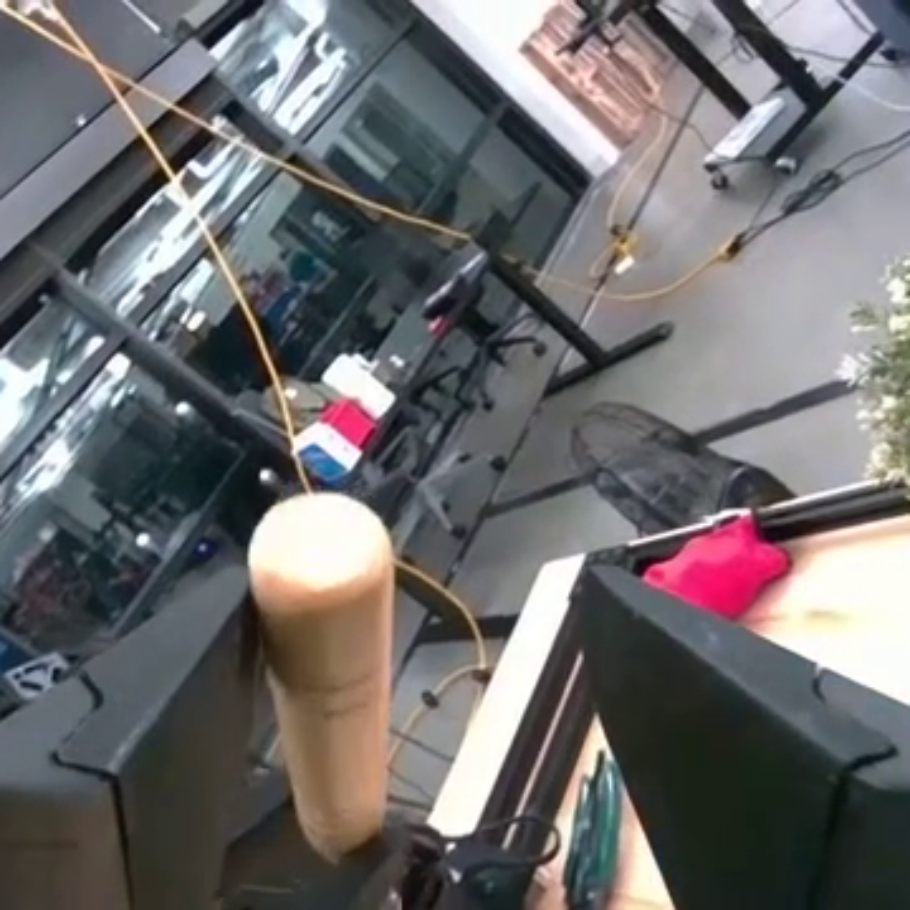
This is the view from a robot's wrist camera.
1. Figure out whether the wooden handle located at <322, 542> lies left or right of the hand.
Left.
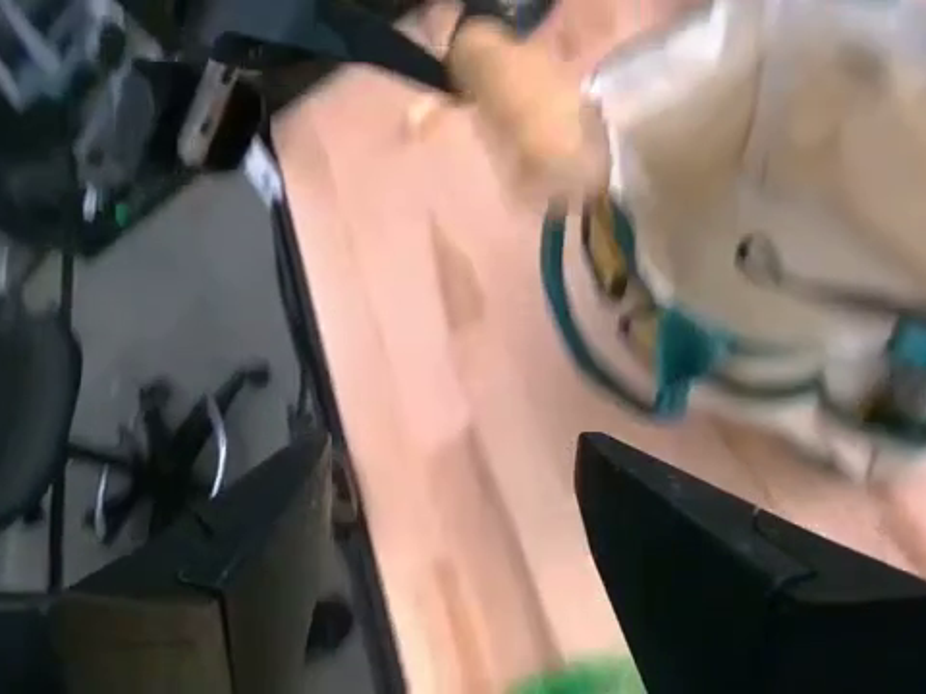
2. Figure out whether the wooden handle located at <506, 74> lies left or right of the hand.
Right.
